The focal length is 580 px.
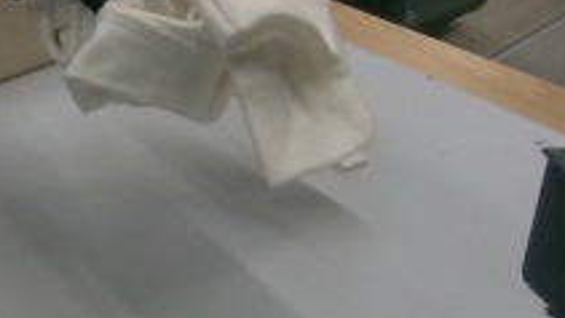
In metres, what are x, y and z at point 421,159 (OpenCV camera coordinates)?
(0.089, 0.000, 0.399)

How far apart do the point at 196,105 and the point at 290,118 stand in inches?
1.35

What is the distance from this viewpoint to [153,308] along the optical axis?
0.28 meters

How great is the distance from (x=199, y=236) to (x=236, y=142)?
93 mm

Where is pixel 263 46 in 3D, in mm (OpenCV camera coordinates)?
(-7, -38, 201)

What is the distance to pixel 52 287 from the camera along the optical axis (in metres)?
0.29

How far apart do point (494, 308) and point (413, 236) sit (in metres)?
0.06

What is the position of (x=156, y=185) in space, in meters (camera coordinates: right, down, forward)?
(-0.079, 0.017, 0.358)

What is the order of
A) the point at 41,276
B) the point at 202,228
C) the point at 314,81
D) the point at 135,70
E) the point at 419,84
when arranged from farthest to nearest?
the point at 419,84 > the point at 202,228 > the point at 41,276 > the point at 314,81 > the point at 135,70

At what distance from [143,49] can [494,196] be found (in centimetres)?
25.9

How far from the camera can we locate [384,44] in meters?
0.57

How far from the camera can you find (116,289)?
0.29 meters

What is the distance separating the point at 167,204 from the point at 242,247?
57 mm

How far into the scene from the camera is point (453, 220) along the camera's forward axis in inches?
13.91

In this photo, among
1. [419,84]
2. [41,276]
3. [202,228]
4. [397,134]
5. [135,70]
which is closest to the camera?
[135,70]

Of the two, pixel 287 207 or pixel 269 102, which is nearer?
pixel 269 102

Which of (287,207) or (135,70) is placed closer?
(135,70)

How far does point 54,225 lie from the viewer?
1.064ft

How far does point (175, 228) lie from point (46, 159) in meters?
0.11

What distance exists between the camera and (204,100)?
8.14 inches

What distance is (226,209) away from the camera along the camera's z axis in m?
0.35

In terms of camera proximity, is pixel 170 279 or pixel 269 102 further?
pixel 170 279

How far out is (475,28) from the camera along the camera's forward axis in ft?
7.27
